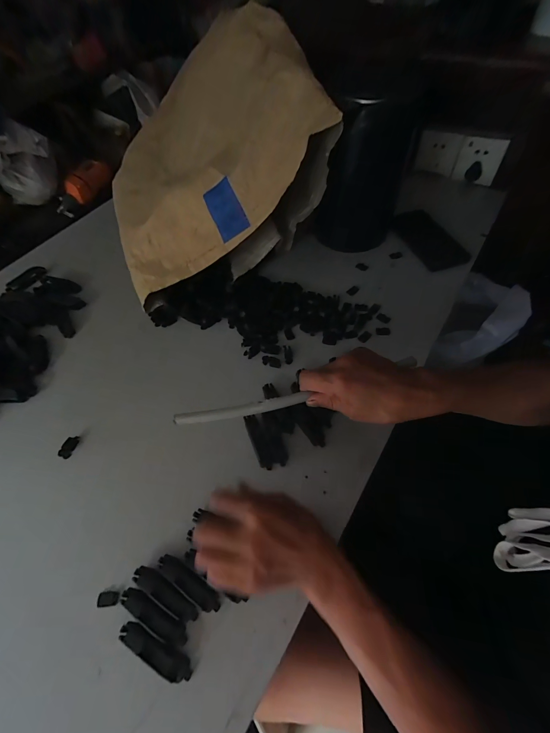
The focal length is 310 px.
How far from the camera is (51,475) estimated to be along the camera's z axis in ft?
1.32

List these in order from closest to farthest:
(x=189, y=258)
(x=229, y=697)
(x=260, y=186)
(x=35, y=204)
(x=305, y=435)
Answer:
1. (x=229, y=697)
2. (x=305, y=435)
3. (x=260, y=186)
4. (x=189, y=258)
5. (x=35, y=204)

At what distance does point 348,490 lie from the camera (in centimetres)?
36.8

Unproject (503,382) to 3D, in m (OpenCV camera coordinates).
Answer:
(0.234, 0.016, 0.323)

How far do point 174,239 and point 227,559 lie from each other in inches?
18.78

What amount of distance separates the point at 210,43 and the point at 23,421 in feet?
2.48

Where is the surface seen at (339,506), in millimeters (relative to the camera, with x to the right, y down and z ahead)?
(74, 160, 361)

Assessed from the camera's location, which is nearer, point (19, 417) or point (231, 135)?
point (19, 417)

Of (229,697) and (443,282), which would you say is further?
(443,282)

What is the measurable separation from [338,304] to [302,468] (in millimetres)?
273

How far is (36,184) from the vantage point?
57.62 inches

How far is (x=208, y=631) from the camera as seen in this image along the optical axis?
0.31 m

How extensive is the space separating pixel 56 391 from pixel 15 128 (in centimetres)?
156.7

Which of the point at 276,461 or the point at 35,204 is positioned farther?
the point at 35,204

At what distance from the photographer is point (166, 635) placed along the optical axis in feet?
0.98

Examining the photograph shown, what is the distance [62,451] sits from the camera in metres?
0.41

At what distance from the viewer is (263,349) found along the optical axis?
1.585 feet

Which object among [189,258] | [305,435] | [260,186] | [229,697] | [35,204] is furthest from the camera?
[35,204]

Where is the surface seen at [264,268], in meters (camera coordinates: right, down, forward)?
(-0.019, -0.179, 0.573)

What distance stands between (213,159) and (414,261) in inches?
15.37

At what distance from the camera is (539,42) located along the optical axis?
0.50 metres

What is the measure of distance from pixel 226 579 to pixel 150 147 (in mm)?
945

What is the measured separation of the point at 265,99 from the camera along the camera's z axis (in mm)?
473
